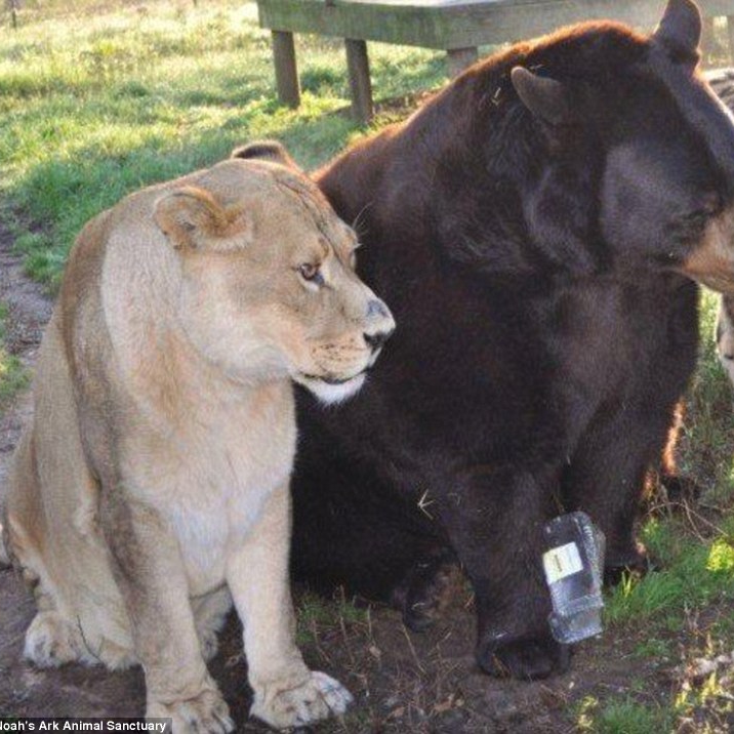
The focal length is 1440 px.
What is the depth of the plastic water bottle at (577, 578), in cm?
418.4
